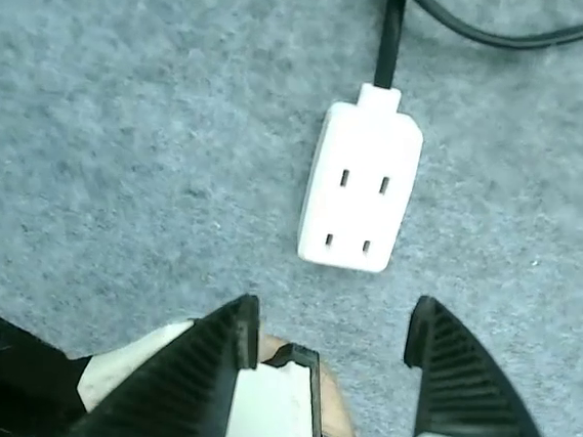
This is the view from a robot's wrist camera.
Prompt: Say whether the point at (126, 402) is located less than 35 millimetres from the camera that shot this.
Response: Nope.

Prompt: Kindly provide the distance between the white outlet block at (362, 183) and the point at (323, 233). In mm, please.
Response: 20 millimetres.

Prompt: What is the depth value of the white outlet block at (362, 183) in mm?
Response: 138 millimetres.

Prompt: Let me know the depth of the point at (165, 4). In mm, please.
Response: 133 millimetres.

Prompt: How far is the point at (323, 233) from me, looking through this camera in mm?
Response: 145 millimetres.

